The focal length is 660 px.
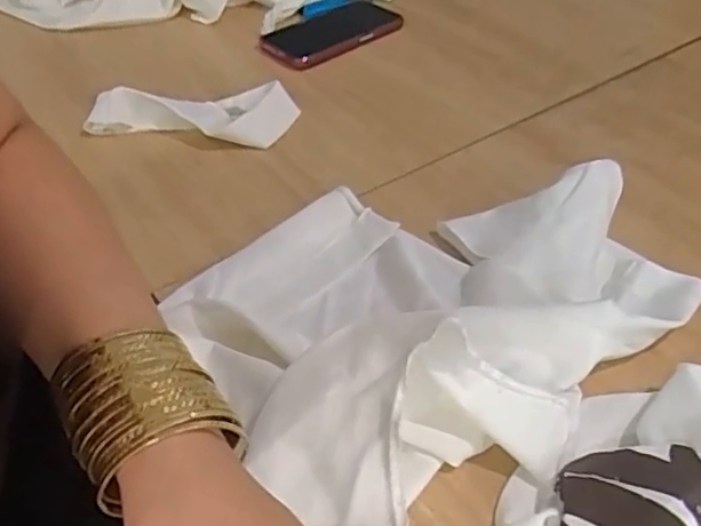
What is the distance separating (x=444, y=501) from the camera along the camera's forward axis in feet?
1.187

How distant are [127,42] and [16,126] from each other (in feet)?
1.620

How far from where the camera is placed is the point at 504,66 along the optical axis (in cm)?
74.9

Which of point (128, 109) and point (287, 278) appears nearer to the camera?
point (287, 278)

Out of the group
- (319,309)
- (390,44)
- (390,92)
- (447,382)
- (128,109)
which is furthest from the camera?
(390,44)

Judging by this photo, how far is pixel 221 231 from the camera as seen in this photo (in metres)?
0.519

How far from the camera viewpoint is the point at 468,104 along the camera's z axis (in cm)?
66.3

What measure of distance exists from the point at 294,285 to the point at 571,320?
0.192 metres

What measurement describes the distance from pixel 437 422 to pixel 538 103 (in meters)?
0.401

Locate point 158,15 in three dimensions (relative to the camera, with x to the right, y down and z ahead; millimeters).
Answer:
(-226, -292, 790)

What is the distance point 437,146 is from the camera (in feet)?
2.000

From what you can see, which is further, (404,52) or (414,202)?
(404,52)

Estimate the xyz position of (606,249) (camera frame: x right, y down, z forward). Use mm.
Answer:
(197, -10, 498)

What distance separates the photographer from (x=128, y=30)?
30.61 inches

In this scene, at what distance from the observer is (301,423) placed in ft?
1.150

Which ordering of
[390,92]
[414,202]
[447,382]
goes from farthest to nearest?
[390,92], [414,202], [447,382]

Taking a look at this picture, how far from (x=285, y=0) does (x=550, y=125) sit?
0.370 m

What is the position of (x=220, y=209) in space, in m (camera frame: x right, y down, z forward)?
(-0.105, -0.043, 0.538)

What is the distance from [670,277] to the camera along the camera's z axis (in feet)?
1.486

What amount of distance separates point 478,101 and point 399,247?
252 mm

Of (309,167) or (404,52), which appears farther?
(404,52)

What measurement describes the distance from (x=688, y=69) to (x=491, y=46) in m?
0.220

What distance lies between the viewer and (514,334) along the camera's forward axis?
1.315 ft
